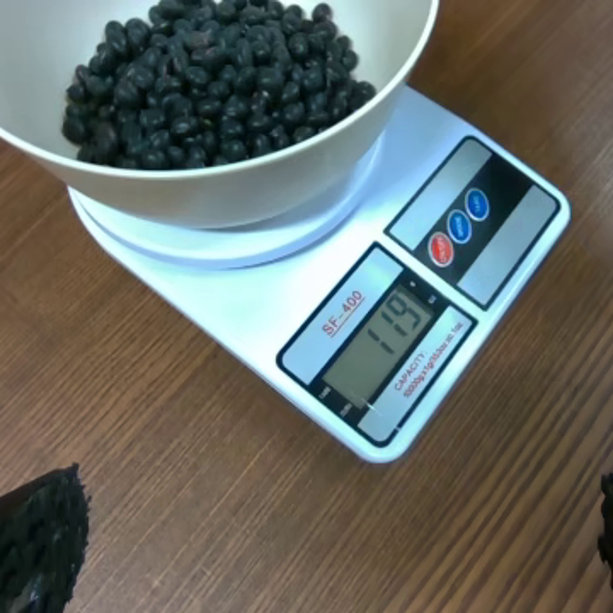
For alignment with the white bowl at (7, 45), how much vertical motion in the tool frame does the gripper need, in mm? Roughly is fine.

up by 71

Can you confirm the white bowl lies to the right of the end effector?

no

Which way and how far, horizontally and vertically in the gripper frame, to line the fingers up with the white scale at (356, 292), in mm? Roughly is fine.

right by 1 / down by 23

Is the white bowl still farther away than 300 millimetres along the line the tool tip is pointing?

no

